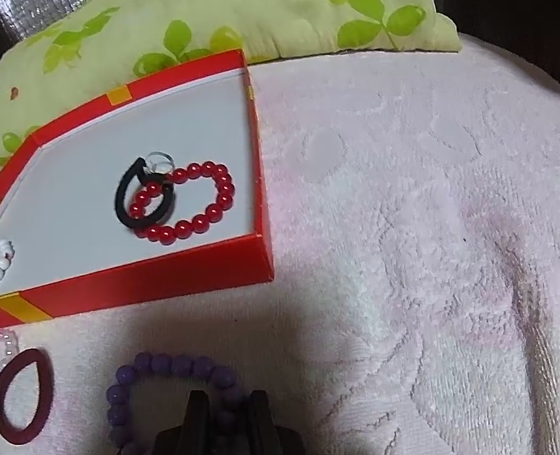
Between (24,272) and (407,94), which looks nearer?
(24,272)

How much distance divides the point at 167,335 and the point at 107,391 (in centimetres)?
3.8

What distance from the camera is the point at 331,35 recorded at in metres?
0.344

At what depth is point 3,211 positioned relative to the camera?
265 millimetres

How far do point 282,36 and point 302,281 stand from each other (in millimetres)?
302

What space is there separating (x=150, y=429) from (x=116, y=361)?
0.130 ft

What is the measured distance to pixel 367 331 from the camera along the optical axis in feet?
0.435

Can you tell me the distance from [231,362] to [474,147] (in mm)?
215

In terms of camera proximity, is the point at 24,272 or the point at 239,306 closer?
the point at 239,306

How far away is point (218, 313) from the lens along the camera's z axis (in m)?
0.147

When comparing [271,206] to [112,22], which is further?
[112,22]

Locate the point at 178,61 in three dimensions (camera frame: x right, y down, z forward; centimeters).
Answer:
(-10.0, -18.8, 33.9)

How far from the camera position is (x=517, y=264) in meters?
0.145

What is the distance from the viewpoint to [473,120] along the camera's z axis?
24.2cm

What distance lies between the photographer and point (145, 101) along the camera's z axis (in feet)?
1.104

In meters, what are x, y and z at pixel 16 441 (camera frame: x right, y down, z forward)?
(-0.128, 0.098, 0.108)

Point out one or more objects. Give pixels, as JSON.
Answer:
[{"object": "purple bracelet", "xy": [161, 371]}]

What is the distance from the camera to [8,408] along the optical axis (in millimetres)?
123
